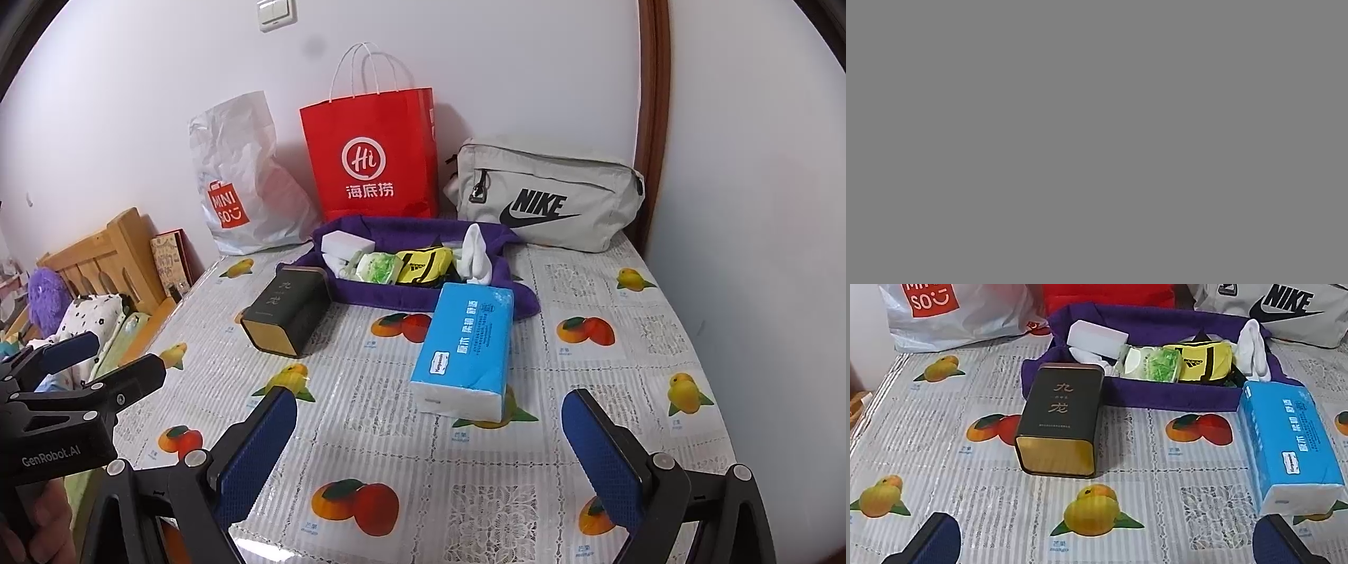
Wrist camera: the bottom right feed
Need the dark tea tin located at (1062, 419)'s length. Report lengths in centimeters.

about 13.1cm

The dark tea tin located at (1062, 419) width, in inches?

about 3.1in

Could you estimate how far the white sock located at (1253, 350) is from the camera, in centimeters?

about 46.1cm

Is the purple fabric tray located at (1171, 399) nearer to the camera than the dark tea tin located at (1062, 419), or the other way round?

the dark tea tin

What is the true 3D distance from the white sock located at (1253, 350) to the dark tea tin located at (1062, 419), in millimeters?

about 287mm

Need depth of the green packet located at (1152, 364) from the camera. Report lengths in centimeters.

about 45.9cm

